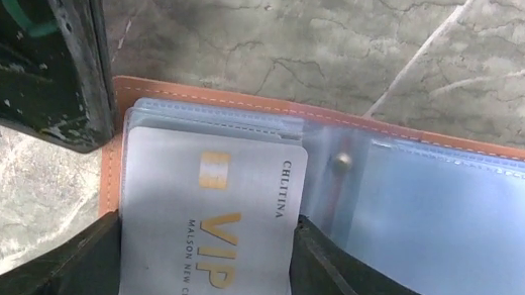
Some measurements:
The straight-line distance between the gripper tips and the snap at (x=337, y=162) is 4.9 cm.
